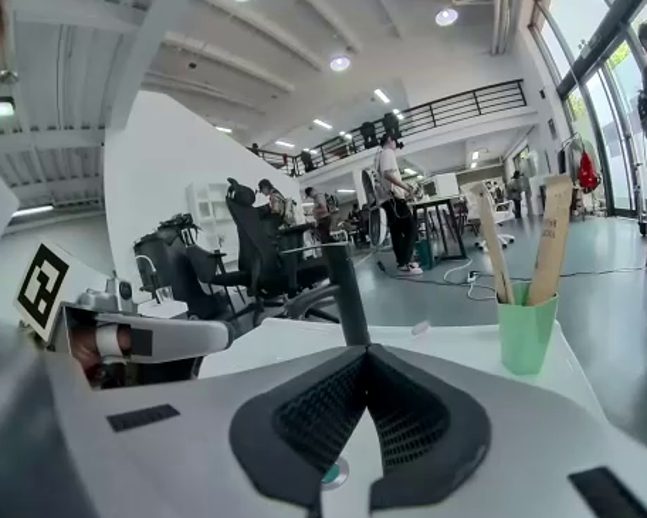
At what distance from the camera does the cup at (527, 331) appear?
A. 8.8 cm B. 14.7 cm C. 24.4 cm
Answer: B.
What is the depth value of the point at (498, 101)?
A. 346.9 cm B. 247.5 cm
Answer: A.
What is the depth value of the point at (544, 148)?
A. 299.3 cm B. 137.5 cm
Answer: A.
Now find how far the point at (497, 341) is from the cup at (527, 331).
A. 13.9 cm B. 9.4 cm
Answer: B.
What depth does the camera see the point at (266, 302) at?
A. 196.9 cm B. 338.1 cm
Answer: A.
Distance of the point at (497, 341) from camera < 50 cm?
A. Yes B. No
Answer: A.
